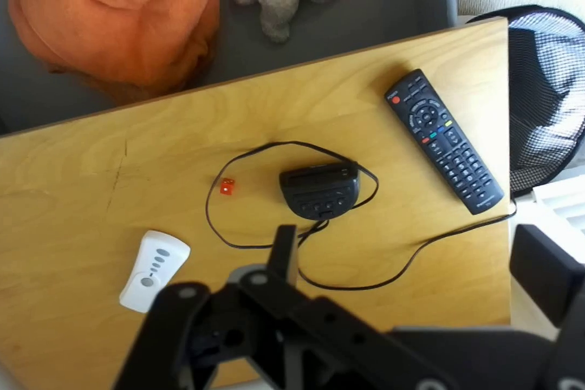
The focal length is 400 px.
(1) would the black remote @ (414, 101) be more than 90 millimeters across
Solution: no
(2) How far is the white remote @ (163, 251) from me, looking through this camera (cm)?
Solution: 54.3 centimeters
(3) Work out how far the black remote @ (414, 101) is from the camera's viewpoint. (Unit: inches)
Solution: 18.6 inches
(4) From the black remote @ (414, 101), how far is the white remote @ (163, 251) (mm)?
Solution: 383 millimeters
